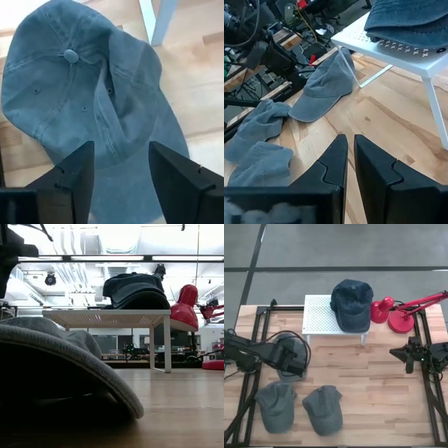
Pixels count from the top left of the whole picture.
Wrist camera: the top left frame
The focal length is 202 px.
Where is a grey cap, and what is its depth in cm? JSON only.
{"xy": [77, 93], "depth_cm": 23.7}
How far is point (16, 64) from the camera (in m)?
0.23
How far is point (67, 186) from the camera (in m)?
0.06
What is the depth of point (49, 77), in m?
0.24
